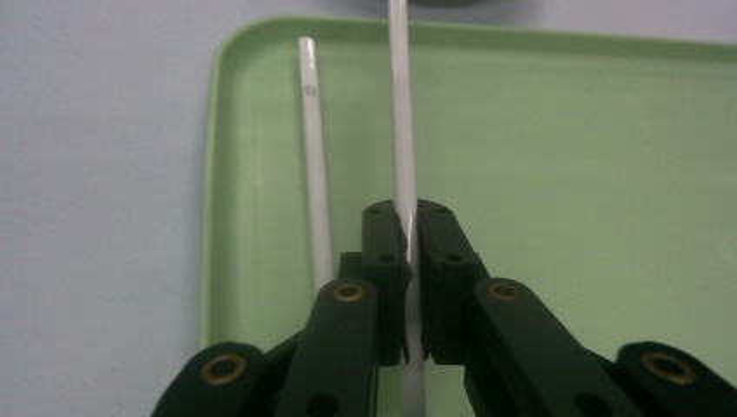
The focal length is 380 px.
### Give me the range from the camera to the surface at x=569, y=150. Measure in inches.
~6.7 in.

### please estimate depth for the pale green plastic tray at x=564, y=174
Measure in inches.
~6.4 in.

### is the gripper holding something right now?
yes, it has a thin white stick between its jaws.

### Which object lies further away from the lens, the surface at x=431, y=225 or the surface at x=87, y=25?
The surface at x=87, y=25.

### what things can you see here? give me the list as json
["green tray", "two thin white sticks", "black gripper", "pale table surface", "dark object at the top edge"]

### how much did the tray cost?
i can't tell what the tray cost from a photo.

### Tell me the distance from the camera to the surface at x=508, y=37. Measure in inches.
~7.5 in.

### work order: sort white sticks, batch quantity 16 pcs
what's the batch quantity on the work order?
16 pcs

